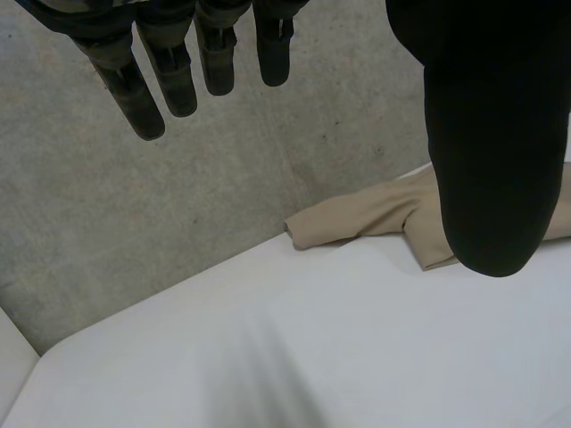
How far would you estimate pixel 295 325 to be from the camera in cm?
52.2

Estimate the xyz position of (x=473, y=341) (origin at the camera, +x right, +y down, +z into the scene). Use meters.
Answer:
(0.213, 0.143, 0.396)

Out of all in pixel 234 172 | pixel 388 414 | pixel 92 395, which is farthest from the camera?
pixel 234 172

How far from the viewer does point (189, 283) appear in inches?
26.68

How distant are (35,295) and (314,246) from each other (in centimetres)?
51.1

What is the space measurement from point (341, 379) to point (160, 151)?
481 mm

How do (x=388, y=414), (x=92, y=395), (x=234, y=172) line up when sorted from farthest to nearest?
(x=234, y=172) > (x=92, y=395) > (x=388, y=414)

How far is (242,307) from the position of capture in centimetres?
58.9

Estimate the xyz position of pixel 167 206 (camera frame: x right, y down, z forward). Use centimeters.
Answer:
(-22.4, -2.0, 65.9)

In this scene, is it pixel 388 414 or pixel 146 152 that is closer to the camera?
pixel 388 414

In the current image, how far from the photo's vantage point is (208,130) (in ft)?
2.137

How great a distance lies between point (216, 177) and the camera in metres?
0.677

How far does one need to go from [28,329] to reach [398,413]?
2.100 feet

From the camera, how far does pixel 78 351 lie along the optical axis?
1.949 feet

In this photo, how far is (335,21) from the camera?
680 mm

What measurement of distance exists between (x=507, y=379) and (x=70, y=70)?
2.391 feet

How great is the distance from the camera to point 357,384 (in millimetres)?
407

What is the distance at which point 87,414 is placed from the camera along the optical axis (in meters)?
0.473

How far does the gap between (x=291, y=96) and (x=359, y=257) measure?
34.0 centimetres

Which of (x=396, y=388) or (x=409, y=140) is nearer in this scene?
(x=396, y=388)

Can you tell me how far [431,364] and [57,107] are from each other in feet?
2.169

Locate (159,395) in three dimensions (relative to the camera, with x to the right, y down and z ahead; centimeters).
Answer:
(-17.4, 24.5, 47.6)

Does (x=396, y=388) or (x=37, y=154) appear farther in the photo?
(x=37, y=154)
